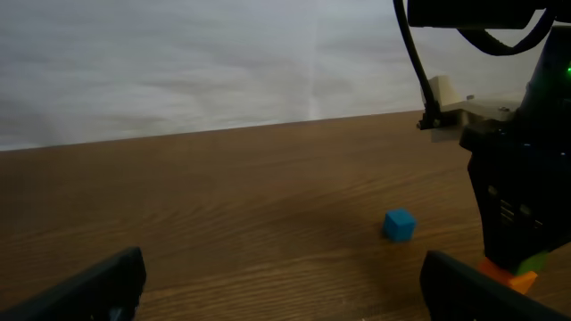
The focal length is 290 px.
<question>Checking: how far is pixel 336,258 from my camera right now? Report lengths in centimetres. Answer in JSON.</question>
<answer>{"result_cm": 32.8}</answer>
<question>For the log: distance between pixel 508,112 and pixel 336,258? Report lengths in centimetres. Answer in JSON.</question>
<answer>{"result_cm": 21.8}</answer>
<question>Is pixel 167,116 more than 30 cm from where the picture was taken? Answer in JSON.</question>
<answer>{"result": true}</answer>
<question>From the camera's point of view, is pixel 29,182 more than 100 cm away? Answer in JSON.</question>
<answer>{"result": false}</answer>
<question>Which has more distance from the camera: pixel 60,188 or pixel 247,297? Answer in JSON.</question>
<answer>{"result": "pixel 60,188"}</answer>
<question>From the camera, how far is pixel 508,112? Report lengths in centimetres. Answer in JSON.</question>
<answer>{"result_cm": 18.3}</answer>
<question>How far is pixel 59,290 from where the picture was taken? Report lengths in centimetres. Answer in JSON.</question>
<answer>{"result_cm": 6.8}</answer>
